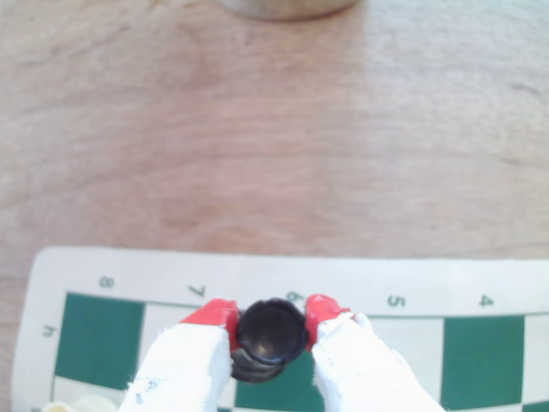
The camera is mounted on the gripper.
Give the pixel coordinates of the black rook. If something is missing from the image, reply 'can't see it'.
[271, 332]
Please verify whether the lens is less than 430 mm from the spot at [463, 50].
Yes
